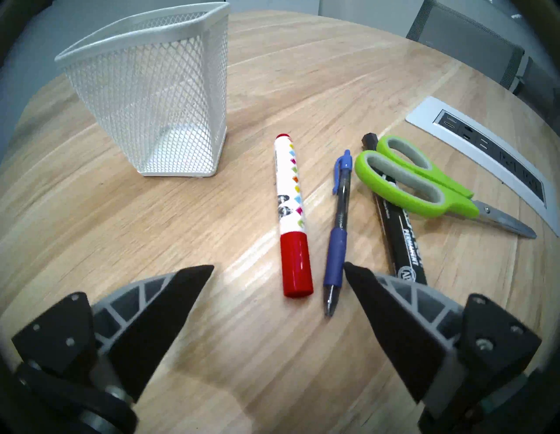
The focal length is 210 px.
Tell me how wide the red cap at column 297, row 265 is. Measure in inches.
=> 0.6 in wide.
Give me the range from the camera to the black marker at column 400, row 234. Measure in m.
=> About 0.131 m.
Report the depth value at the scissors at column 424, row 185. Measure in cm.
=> That's 14.5 cm.
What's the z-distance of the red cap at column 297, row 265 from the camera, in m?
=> Roughly 0.118 m.
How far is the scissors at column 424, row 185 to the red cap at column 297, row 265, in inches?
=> Just about 4.4 in.
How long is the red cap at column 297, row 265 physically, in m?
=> I make the red cap at column 297, row 265 about 0.037 m.
